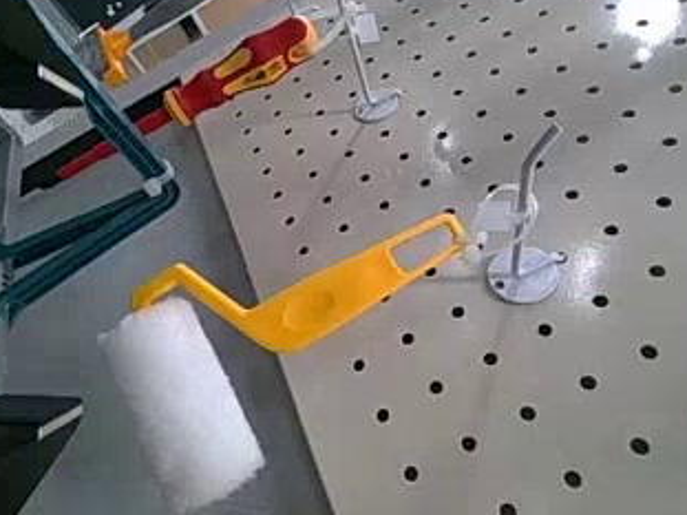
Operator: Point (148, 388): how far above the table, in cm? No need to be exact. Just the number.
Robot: 11
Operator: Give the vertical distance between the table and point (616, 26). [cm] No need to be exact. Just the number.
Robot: 3
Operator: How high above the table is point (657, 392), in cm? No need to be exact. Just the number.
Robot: 3
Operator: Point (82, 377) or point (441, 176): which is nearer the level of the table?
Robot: point (82, 377)
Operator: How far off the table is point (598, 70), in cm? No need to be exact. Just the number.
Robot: 3
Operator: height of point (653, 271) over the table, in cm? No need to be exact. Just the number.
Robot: 3
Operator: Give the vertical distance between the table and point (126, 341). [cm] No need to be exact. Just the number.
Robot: 12
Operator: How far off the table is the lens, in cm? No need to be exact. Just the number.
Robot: 26
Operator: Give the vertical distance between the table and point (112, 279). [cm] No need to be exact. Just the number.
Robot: 0
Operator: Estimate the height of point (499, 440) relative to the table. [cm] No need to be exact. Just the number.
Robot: 3
